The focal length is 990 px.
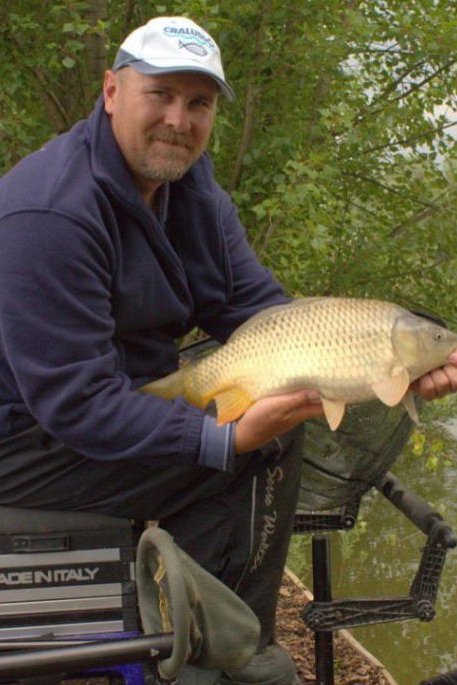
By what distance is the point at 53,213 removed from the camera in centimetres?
164

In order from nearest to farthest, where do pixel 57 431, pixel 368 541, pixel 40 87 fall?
pixel 57 431, pixel 40 87, pixel 368 541

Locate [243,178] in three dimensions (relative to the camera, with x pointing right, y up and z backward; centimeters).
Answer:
(6, 66, -401)

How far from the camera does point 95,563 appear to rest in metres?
1.65

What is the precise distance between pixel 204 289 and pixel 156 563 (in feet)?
2.17

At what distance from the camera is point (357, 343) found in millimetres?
1609

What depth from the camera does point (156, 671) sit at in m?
1.62

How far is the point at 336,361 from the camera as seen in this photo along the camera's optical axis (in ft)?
5.29

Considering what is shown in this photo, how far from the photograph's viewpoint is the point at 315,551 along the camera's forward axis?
1773 millimetres

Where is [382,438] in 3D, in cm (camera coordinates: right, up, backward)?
(29, -18, -189)

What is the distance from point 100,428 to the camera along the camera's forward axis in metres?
1.62

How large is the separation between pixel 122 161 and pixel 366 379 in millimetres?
591

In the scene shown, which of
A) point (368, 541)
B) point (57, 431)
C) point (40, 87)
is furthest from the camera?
point (368, 541)

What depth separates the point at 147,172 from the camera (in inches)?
71.7

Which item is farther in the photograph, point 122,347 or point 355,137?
point 355,137

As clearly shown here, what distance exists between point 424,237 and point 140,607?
346 centimetres

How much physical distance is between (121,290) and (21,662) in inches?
27.0

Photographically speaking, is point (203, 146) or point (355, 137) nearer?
point (203, 146)

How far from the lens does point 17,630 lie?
1622 millimetres

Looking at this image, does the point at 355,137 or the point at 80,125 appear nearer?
the point at 80,125

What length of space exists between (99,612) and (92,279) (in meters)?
0.56

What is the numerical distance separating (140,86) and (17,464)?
27.9 inches

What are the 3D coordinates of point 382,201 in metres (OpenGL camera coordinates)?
(0.76, 0.70, -4.94)
